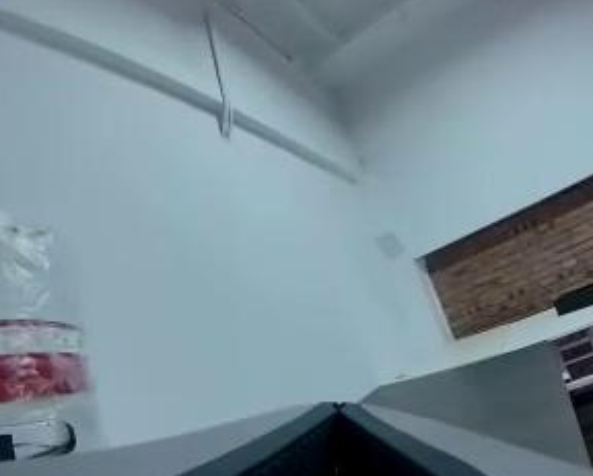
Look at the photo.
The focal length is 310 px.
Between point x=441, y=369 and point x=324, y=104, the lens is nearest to point x=441, y=369.
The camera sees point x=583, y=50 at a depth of 1.30 m.
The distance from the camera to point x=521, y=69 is 1.57 m.
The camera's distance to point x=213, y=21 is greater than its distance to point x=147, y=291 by 0.77 m.
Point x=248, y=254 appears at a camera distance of 1.12 m.
